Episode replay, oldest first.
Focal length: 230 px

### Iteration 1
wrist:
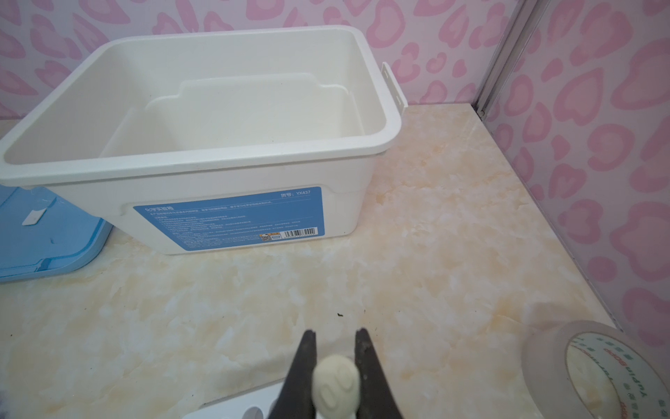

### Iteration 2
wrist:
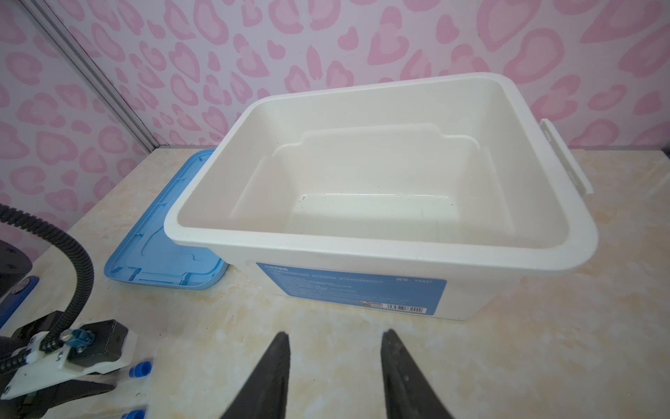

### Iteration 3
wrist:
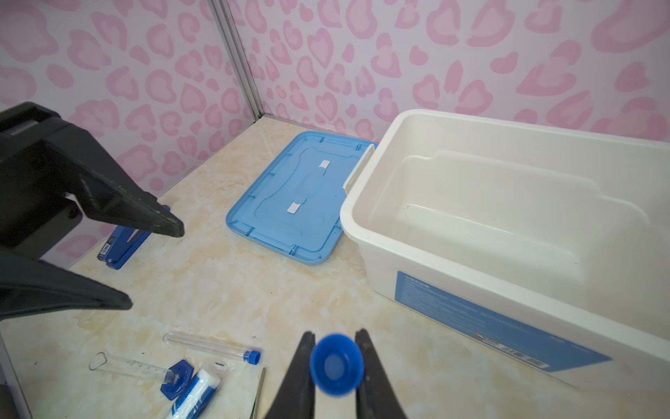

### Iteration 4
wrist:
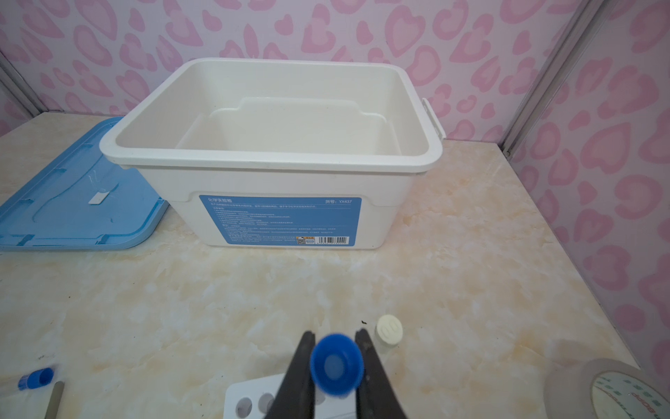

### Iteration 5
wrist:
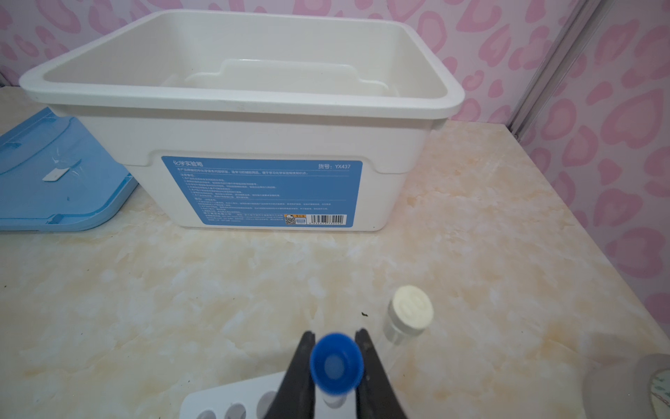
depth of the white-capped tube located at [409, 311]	0.082 meters
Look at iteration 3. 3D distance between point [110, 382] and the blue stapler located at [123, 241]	0.237 meters
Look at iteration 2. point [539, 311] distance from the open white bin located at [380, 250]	0.245 meters
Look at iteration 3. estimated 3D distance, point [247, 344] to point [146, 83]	0.601 meters
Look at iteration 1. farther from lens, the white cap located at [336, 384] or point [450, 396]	point [450, 396]
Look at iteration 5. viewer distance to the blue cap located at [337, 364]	0.070 meters
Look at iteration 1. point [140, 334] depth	0.266 meters
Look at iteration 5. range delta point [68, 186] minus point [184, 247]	0.047 meters
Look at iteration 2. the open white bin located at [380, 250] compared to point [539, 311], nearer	the open white bin located at [380, 250]
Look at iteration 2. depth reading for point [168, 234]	0.207 meters
